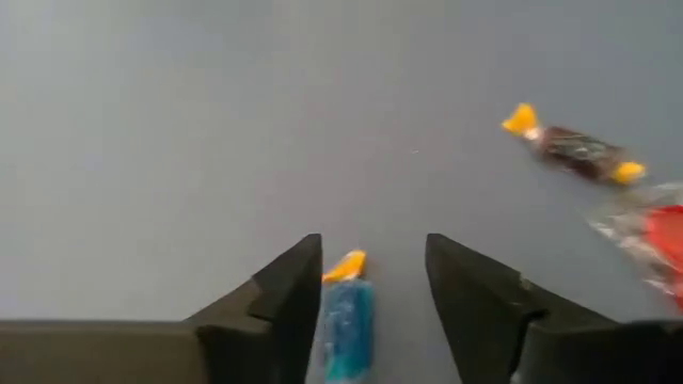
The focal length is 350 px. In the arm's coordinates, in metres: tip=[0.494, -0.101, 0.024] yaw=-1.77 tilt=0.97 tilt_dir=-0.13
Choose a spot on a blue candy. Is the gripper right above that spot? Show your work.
Blue candy: pixel (347, 316)
Going straight down, the gripper lands at: (377, 280)
Offset right in the picture: about -0.010 m
Offset up in the picture: about -0.014 m
Picture right, in the arm's axes = (cos(yaw), sin(yaw)) = (cos(-1.77), sin(-1.77)) = (-0.198, -0.980)
Picture up, in the arm's axes = (-sin(yaw), cos(yaw)) = (0.980, -0.198)
Move = offset right * picture right + offset up * picture up = -0.010 * (-0.198, -0.980) + (-0.014) * (0.980, -0.198) = (-0.012, 0.013) m
Goal = tip + move = (0.494, -0.101) + (-0.012, 0.013) = (0.482, -0.088) m
Length of the move = sqrt((-0.012)^2 + 0.013^2) = 0.018 m
Lined up (within 0.02 m)? 0.018 < 0.02, so yes
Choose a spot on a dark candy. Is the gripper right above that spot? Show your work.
Dark candy: pixel (574, 146)
Going straight down, the gripper lands at: (377, 280)
Offset right in the picture: about 0.085 m
Offset up in the picture: about 0.053 m
Picture right, in the arm's axes = (cos(yaw), sin(yaw)) = (cos(-1.77), sin(-1.77)) = (-0.198, -0.980)
Picture up, in the arm's axes = (-sin(yaw), cos(yaw)) = (0.980, -0.198)
Move = offset right * picture right + offset up * picture up = 0.085 * (-0.198, -0.980) + 0.053 * (0.980, -0.198) = (0.035, -0.094) m
Goal = tip + move = (0.494, -0.101) + (0.035, -0.094) = (0.529, -0.195) m
Length of the move = sqrt(0.035^2 + (-0.094)^2) = 0.100 m
Lined up (within 0.02 m)? 0.100 >= 0.02, so no
